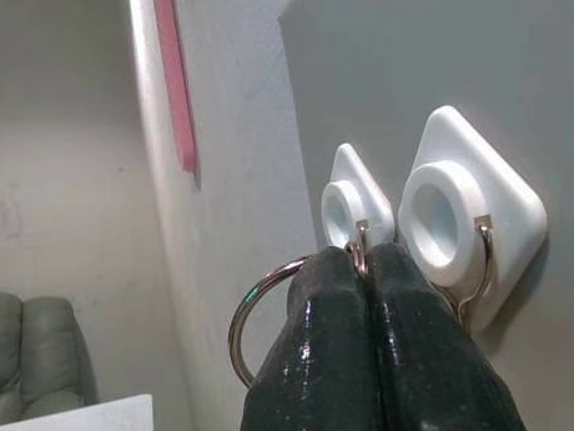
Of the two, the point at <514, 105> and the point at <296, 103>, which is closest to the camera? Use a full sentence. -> Of the point at <514, 105> and the point at <296, 103>, the camera is closer to the point at <514, 105>.
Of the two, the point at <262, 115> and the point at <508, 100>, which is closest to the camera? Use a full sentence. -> Of the point at <262, 115> and the point at <508, 100>, the camera is closer to the point at <508, 100>.
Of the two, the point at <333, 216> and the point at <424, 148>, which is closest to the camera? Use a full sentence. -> Of the point at <333, 216> and the point at <424, 148>, the camera is closer to the point at <424, 148>.
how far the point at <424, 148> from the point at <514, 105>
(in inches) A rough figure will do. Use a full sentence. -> Taking depth into account, the point at <424, 148> and the point at <514, 105> are 1 inch apart.
